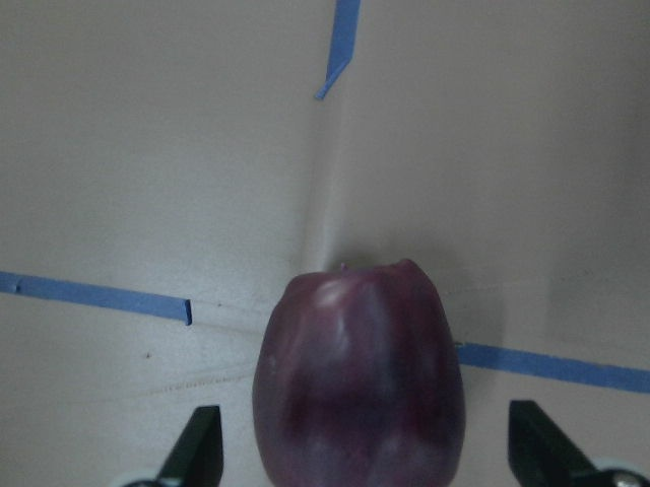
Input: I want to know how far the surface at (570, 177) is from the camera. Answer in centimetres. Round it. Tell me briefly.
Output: It's about 19 cm away.
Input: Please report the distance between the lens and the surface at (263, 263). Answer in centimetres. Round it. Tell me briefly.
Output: About 21 cm.
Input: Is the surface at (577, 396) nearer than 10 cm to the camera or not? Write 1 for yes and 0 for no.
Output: 0
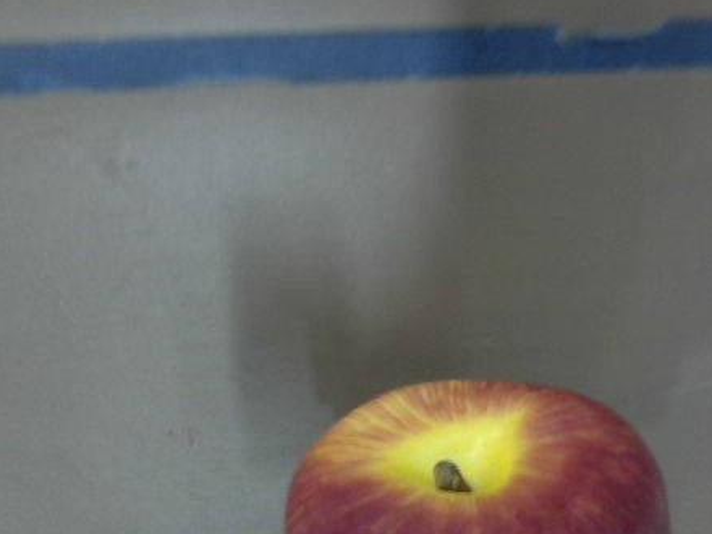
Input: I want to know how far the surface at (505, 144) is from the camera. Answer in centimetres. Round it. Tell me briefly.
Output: It's about 17 cm away.
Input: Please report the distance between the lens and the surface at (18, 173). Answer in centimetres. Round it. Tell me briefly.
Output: About 17 cm.
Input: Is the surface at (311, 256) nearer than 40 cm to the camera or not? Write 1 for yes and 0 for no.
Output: 1
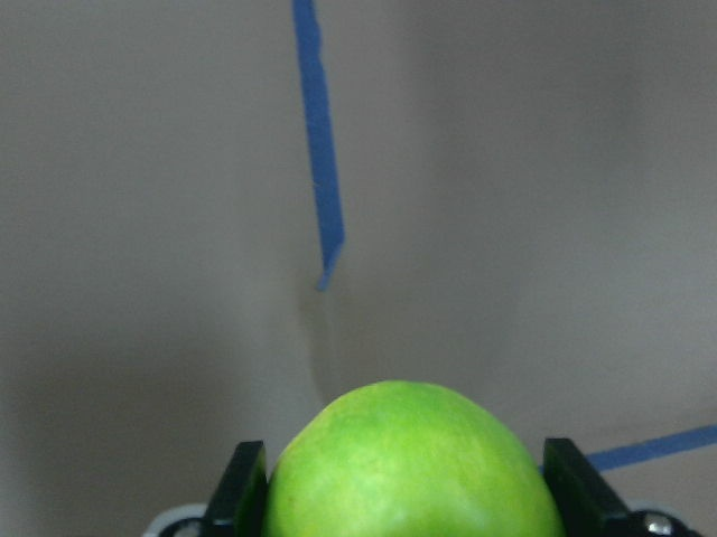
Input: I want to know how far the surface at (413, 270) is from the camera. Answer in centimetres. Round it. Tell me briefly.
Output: It's about 21 cm away.
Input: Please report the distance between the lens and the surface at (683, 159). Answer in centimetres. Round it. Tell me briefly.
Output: About 23 cm.
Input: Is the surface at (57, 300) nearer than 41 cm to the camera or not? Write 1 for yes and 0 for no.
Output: 1
